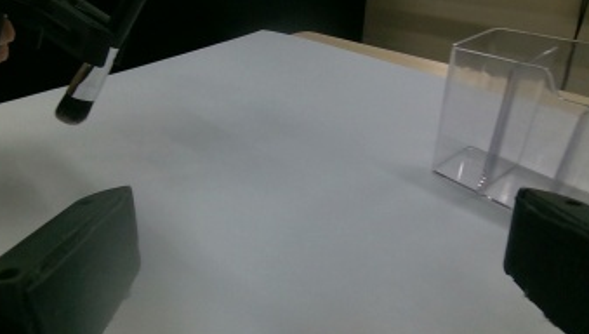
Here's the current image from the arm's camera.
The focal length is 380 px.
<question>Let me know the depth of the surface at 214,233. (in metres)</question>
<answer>0.26 metres</answer>
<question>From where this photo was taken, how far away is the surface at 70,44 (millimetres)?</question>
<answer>218 millimetres</answer>
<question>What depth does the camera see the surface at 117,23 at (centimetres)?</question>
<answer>22 centimetres</answer>
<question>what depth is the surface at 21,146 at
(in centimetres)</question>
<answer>38 centimetres</answer>
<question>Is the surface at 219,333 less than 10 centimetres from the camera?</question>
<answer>No</answer>
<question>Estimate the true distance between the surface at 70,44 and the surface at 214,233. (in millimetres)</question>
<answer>147 millimetres</answer>
